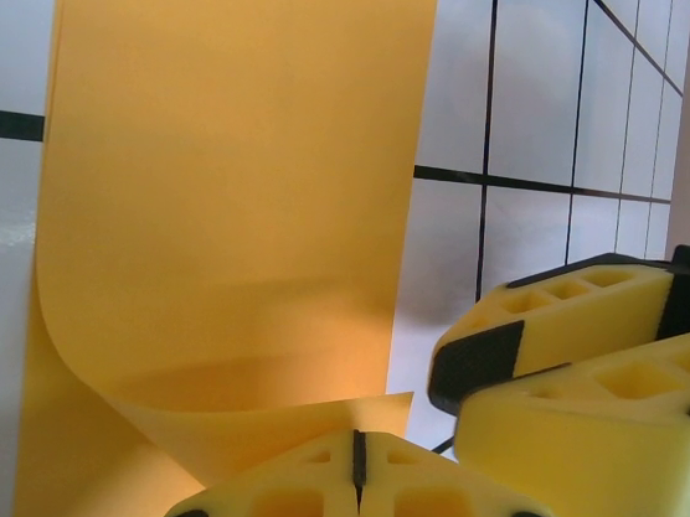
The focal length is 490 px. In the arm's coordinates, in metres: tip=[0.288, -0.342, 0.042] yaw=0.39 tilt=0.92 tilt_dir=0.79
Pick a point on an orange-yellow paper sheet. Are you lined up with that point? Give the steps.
Orange-yellow paper sheet: at (232, 129)
Going straight down, the gripper lands at: (305, 434)
Gap right in the image ≈ -0.003 m
Gap up in the image ≈ 0.063 m
Image right, in the arm's axes = (cos(yaw), sin(yaw)) = (cos(0.39), sin(0.39)) = (0.925, 0.380)
Image up, in the arm's axes = (-sin(yaw), cos(yaw)) = (-0.380, 0.925)
Move = gap right × image right + gap up × image up = -0.003 × (0.925, 0.380) + 0.063 × (-0.380, 0.925) = (-0.027, 0.057) m
Target = tip + move = (0.288, -0.342) + (-0.027, 0.057) = (0.261, -0.285) m
Distance to move = √((-0.027)² + 0.057²) = 0.063 m
Lined up (within 0.02 m)? 0.063 ≥ 0.02, so no
